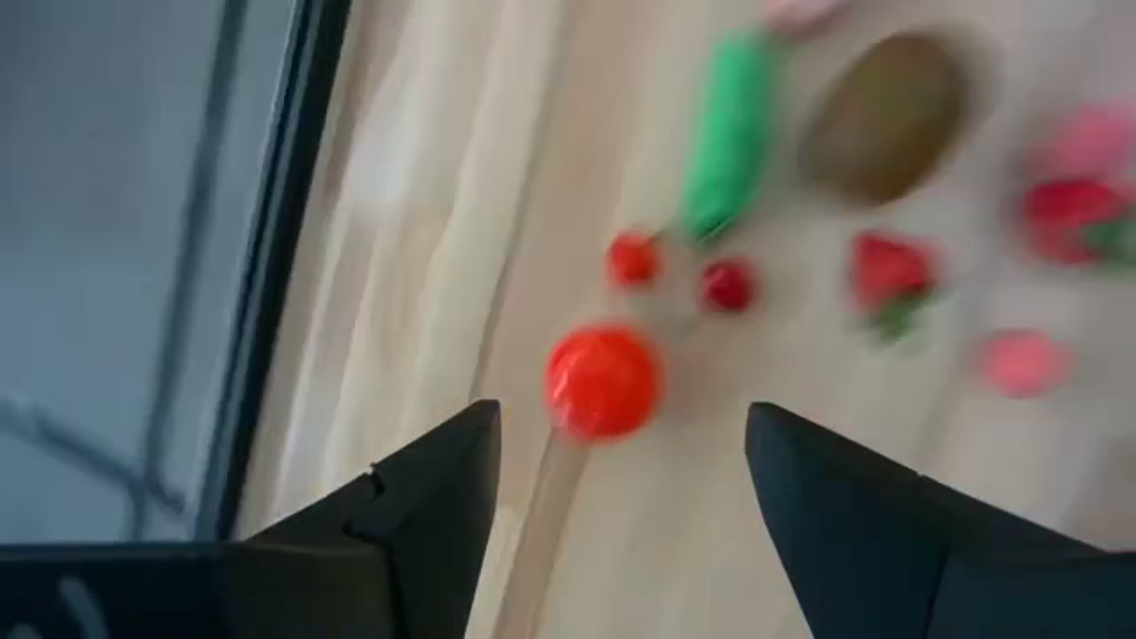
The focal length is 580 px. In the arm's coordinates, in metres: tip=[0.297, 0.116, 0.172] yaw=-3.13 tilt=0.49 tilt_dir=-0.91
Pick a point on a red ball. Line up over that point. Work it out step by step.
Red ball: pixel (606, 371)
Going straight down, the gripper lands at: (708, 379)
Error right in the image ≈ -0.040 m
Error up in the image ≈ 0.004 m
Image right, in the arm's axes = (cos(yaw), sin(yaw)) = (cos(-3.13), sin(-3.13)) = (-1.000, -0.012)
Image up, in the arm's axes = (-sin(yaw), cos(yaw)) = (0.012, -1.000)
Move = error right × image right + error up × image up = -0.040 × (-1.000, -0.012) + 0.004 × (0.012, -1.000) = (0.040, -0.004) m
Target = tip + move = (0.297, 0.116) + (0.040, -0.004) = (0.337, 0.112) m
Distance to move = √(0.040² + (-0.004)²) = 0.040 m
Lined up to begin with (within 0.02 m)? 0.040 ≥ 0.02, so no
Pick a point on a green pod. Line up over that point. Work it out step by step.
Green pod: pixel (735, 105)
Going straight down, the gripper lands at: (708, 379)
Error right in the image ≈ 0.016 m
Error up in the image ≈ 0.116 m
Image right, in the arm's axes = (cos(yaw), sin(yaw)) = (cos(-3.13), sin(-3.13)) = (-1.000, -0.012)
Image up, in the arm's axes = (-sin(yaw), cos(yaw)) = (0.012, -1.000)
Move = error right × image right + error up × image up = 0.016 × (-1.000, -0.012) + 0.116 × (0.012, -1.000) = (-0.015, -0.116) m
Target = tip + move = (0.297, 0.116) + (-0.015, -0.116) = (0.282, 0.000) m
Distance to move = √((-0.015)² + (-0.116)²) = 0.117 m
Lined up to begin with (within 0.02 m)? 0.117 ≥ 0.02, so no
